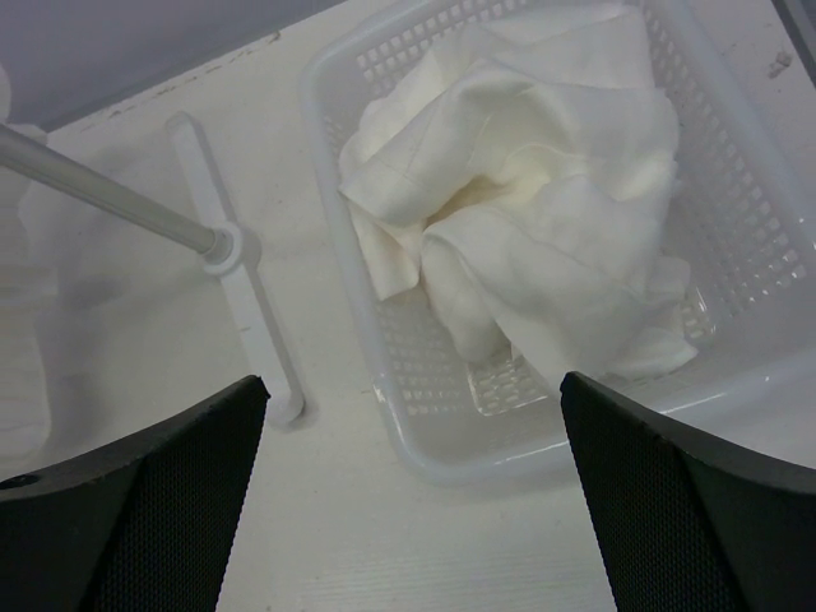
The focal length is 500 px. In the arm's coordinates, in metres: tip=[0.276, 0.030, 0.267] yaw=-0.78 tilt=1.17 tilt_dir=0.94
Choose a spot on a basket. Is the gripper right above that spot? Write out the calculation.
Basket: at (752, 217)
Spot straight below the gripper: (521, 420)
Offset right in the picture: about 0.150 m
Offset up in the picture: about 0.113 m
Picture right, in the arm's axes = (cos(yaw), sin(yaw)) = (cos(-0.78), sin(-0.78)) = (0.711, -0.703)
Picture up, in the arm's axes = (-sin(yaw), cos(yaw)) = (0.703, 0.711)
Move = offset right * picture right + offset up * picture up = 0.150 * (0.711, -0.703) + 0.113 * (0.703, 0.711) = (0.186, -0.025) m
Goal = tip + move = (0.276, 0.030) + (0.186, -0.025) = (0.462, 0.005) m
Length of the move = sqrt(0.186^2 + (-0.025)^2) = 0.188 m
Lined up (within 0.02 m)? 0.188 >= 0.02, so no
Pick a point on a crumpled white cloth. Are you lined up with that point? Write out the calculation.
Crumpled white cloth: at (536, 191)
Spot straight below the gripper: (521, 420)
Offset right in the picture: about 0.028 m
Offset up in the picture: about 0.130 m
Picture right, in the arm's axes = (cos(yaw), sin(yaw)) = (cos(-0.78), sin(-0.78)) = (0.711, -0.703)
Picture up, in the arm's axes = (-sin(yaw), cos(yaw)) = (0.703, 0.711)
Move = offset right * picture right + offset up * picture up = 0.028 * (0.711, -0.703) + 0.130 * (0.703, 0.711) = (0.111, 0.073) m
Goal = tip + move = (0.276, 0.030) + (0.111, 0.073) = (0.387, 0.103) m
Length of the move = sqrt(0.111^2 + 0.073^2) = 0.133 m
Lined up (within 0.02 m)? 0.133 >= 0.02, so no
